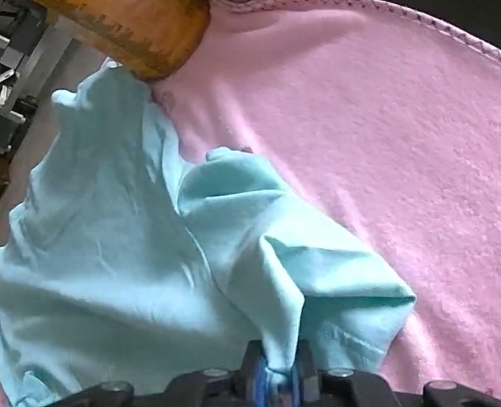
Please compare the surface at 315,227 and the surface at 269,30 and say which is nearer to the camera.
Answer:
surface at 315,227
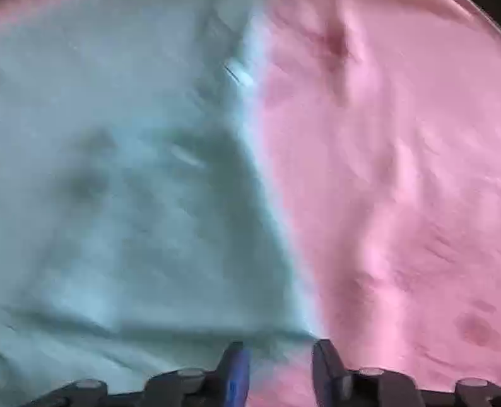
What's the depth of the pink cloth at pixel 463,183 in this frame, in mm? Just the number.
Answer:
224
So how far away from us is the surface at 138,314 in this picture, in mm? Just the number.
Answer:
216
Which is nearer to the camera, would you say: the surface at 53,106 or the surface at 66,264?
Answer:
surface at 66,264
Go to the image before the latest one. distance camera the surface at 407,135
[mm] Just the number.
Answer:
194
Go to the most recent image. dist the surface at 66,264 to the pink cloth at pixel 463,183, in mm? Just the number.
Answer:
220
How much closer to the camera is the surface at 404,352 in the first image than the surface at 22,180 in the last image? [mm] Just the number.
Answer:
157
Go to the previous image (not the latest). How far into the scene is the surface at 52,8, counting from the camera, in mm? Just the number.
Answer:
305
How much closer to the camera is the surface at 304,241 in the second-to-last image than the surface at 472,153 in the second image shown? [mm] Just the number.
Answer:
69
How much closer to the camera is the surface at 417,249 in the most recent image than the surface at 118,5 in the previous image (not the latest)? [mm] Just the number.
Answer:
112
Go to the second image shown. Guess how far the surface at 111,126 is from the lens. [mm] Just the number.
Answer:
322
